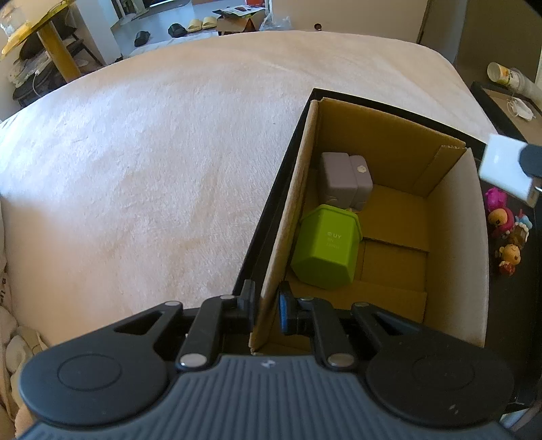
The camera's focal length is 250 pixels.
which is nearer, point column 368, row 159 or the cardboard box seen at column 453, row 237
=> The cardboard box seen at column 453, row 237
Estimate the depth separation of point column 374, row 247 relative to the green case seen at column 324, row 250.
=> 3.7 cm
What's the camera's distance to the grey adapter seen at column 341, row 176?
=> 18.6 cm
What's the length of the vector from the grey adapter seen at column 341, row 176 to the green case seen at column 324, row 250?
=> 6.2 cm
